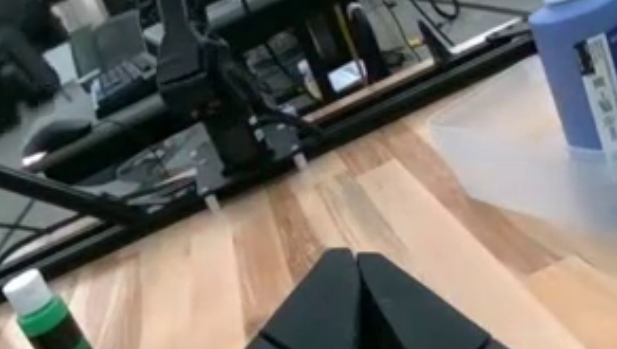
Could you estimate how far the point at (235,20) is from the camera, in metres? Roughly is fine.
1.13 metres

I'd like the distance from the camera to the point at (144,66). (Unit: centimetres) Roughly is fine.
129 centimetres

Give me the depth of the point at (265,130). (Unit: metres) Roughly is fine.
0.83 metres

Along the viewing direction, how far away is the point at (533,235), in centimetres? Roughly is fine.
45 centimetres

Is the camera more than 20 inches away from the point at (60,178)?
yes

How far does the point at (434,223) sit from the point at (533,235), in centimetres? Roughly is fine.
9 centimetres

